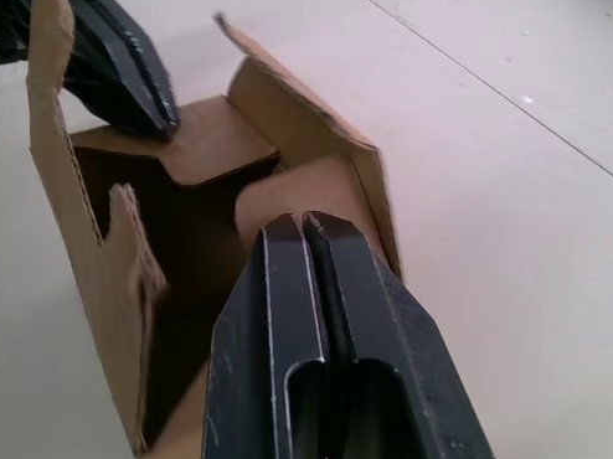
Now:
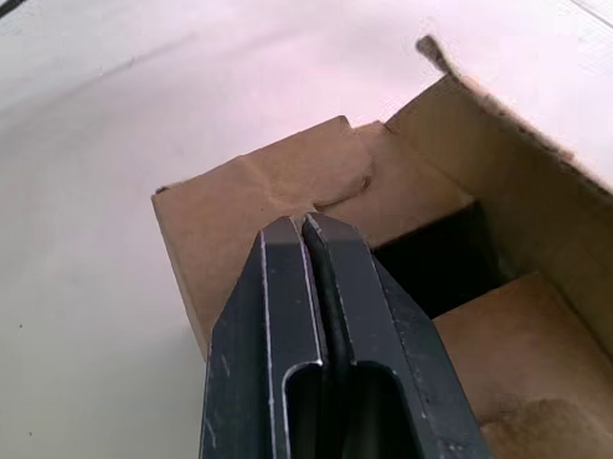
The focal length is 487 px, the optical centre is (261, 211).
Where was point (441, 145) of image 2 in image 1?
[255, 116]
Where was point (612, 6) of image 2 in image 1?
[438, 30]
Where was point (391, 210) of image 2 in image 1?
[217, 166]
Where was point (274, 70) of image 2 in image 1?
hidden
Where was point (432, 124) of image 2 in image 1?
[247, 100]
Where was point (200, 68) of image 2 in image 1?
hidden
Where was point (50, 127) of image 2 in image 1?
out of view
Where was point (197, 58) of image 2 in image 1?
hidden
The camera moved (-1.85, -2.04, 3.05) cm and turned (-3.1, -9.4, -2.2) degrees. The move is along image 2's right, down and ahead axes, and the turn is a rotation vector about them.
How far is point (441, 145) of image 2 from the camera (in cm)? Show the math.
Match in image 1: (255, 116)
Lens distortion: small
With the camera's turn undone = (255, 116) rotated by (3.1, 9.4, 2.2) degrees = (340, 88)
Shift in x = 340 - 441 = -101 px
Pixels from centre = 340 - 261 = 79 px
Depth = (focal length × move right - pixels from centre × move ahead) / shift = (487 × (-1.85) - 79 × 3.05) / (-101) = (-900.95 - 240.95) / (-101) = -1141.9 / (-101) = 11.3 cm
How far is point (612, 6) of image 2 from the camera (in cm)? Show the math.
Match in image 1: (438, 30)
Lens distortion: too large to triangulate
Estimated depth ≈ 26.5 cm
